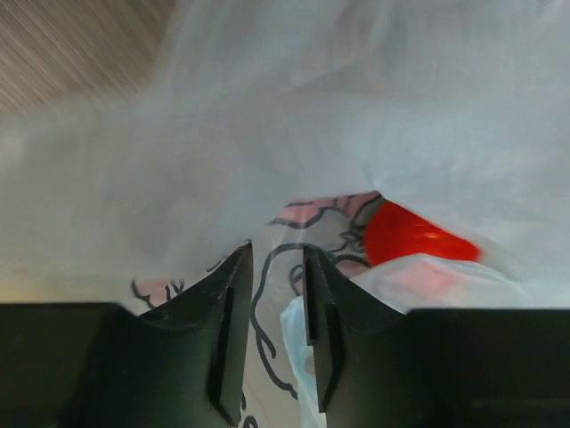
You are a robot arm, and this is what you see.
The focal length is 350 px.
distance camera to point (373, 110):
9.9 in
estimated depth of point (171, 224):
10.2 in
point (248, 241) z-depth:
10.6 in
